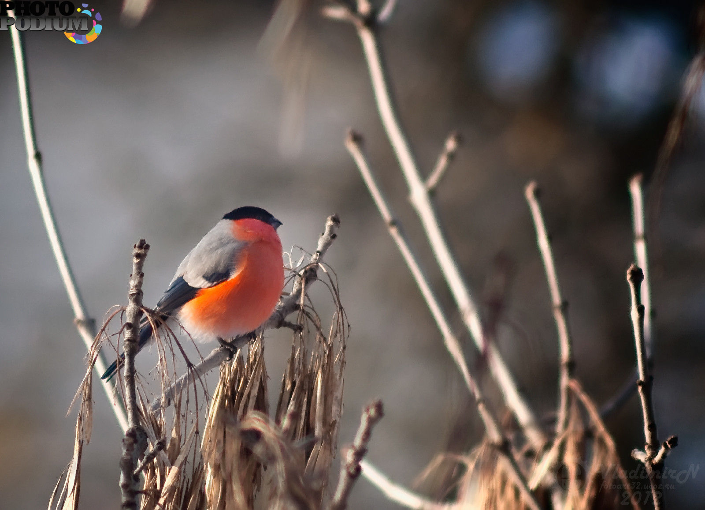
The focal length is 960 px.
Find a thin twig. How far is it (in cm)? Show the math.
Pixel: (51, 223)
Endpoints: (12, 28), (122, 429)
Span in pixels = sqrt((122 - 12)^2 + (429 - 28)^2) = 416 px
Physical span ≈ 29.1 cm
Depth = focal length * physical span / span in pixels = 960 * 29.1 / 416 = 67.2 cm
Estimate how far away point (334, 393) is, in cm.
60.0
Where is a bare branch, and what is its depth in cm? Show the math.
Pixel: (439, 238)
Endpoints: (347, 16), (534, 446)
Span in pixels = sqrt((534 - 347)^2 + (446 - 16)^2) = 469 px
Physical span ≈ 30.3 cm
Depth = focal length * physical span / span in pixels = 960 * 30.3 / 469 = 62.0 cm
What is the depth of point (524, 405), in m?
0.638
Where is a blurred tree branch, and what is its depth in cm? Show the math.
Pixel: (555, 304)
Endpoints: (532, 181), (562, 433)
Span in pixels = sqrt((562 - 532)^2 + (433 - 181)^2) = 254 px
Physical span ≈ 17.3 cm
Depth = focal length * physical span / span in pixels = 960 * 17.3 / 254 = 65.4 cm
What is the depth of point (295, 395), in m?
0.609
